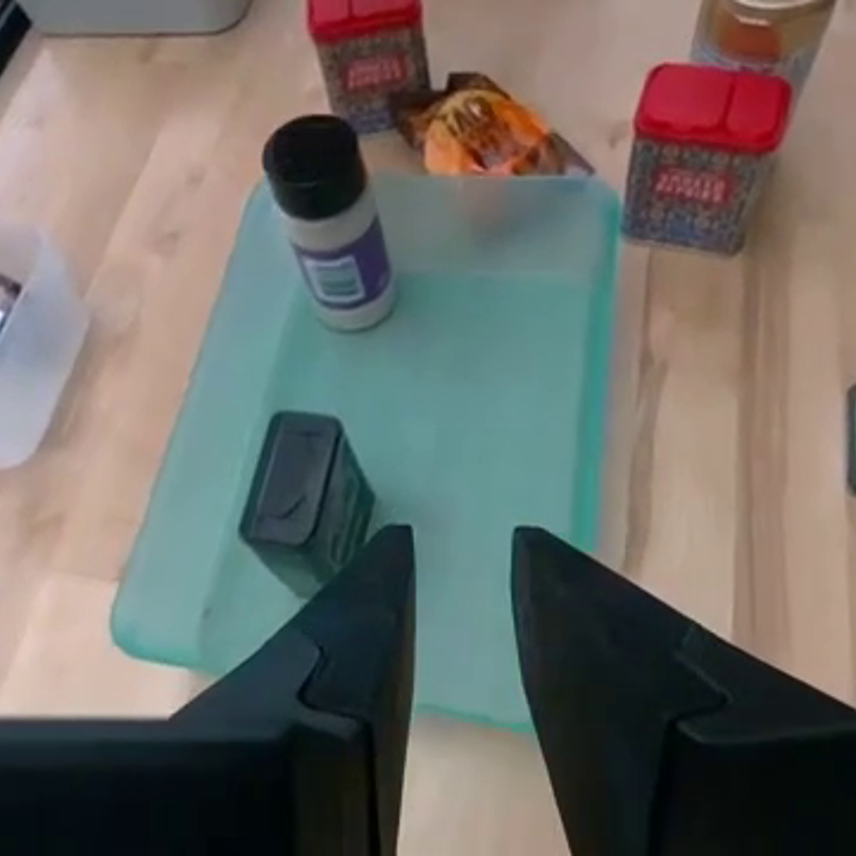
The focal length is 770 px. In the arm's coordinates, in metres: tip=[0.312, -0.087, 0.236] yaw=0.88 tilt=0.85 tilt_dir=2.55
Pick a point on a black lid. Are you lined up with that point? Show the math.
Black lid: at (312, 155)
Where the gripper would land if it went straight down: (474, 759)
Error right in the picture ≈ -0.057 m
Error up in the picture ≈ 0.233 m
Picture right, in the arm's axes = (cos(yaw), sin(yaw)) = (cos(0.88), sin(0.88)) = (0.637, 0.771)
Picture up, in the arm's axes = (-sin(yaw), cos(yaw)) = (-0.771, 0.637)
Move = error right · picture right + error up · picture up = -0.057 · (0.637, 0.771) + 0.233 · (-0.771, 0.637) = (-0.216, 0.104) m
Goal = tip + move = (0.312, -0.087) + (-0.216, 0.104) = (0.096, 0.017) m
Length of the move = √((-0.216)² + 0.104²) = 0.240 m
Lined up (within 0.02 m)? 0.240 ≥ 0.02, so no
